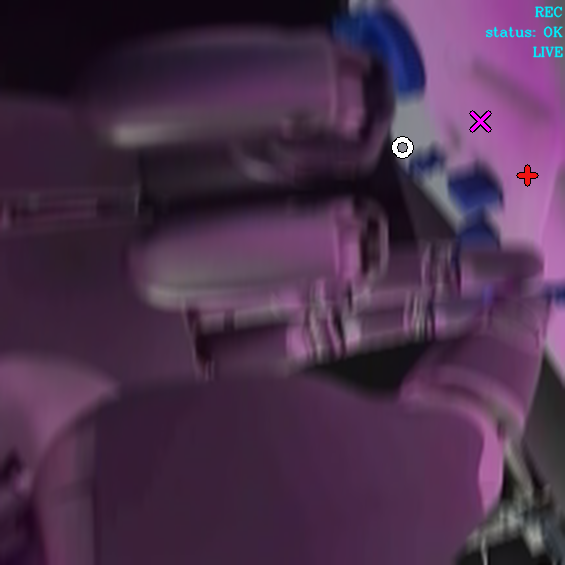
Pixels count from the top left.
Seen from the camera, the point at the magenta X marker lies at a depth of 15.8 cm.
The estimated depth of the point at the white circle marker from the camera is 33.4 cm.
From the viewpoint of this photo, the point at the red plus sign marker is 13.8 cm away.
